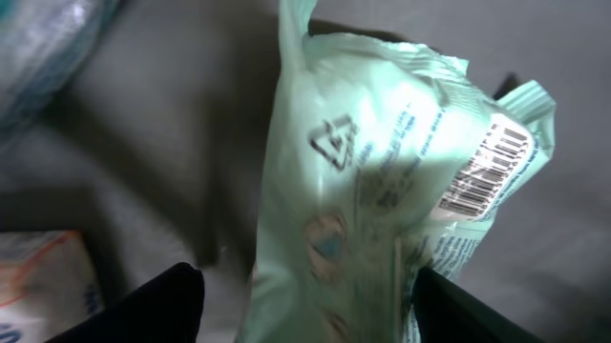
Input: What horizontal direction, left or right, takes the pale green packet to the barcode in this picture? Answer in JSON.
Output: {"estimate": "right"}
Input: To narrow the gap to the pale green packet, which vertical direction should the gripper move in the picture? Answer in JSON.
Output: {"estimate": "up"}
